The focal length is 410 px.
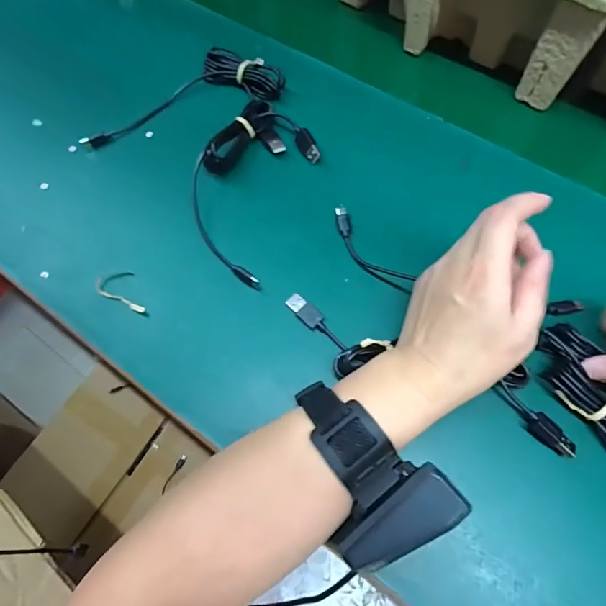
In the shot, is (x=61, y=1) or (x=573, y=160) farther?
(x=61, y=1)

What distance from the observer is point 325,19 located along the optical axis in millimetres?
498

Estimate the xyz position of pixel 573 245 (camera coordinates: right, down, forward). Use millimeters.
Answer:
(239, -51, 364)

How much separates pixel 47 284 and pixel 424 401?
0.990ft

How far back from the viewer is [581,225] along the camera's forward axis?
359 mm

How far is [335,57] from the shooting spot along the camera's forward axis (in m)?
0.514

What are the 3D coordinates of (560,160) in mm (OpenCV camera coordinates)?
(273, -151, 437)

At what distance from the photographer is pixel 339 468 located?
0.732ft

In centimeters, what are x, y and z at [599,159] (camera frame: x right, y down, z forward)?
(30.3, -14.7, 42.1)

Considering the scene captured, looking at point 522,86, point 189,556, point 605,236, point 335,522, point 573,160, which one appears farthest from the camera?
point 573,160

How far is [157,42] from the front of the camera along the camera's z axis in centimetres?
49.1

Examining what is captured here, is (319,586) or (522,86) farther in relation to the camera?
(522,86)

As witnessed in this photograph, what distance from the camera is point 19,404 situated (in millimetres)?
1225

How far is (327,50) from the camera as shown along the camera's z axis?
515 mm

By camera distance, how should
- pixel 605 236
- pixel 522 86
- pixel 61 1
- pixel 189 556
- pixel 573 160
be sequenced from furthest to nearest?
pixel 61 1, pixel 573 160, pixel 522 86, pixel 605 236, pixel 189 556

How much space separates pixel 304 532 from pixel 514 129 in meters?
0.441

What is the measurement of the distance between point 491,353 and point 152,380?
25.5 cm

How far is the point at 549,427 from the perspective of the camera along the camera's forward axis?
10.61 inches

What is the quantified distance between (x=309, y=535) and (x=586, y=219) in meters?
0.339

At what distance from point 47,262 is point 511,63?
18.63 inches

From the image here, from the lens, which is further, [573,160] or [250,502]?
[573,160]

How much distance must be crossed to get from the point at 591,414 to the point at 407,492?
0.473ft

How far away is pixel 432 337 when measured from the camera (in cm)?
24.2
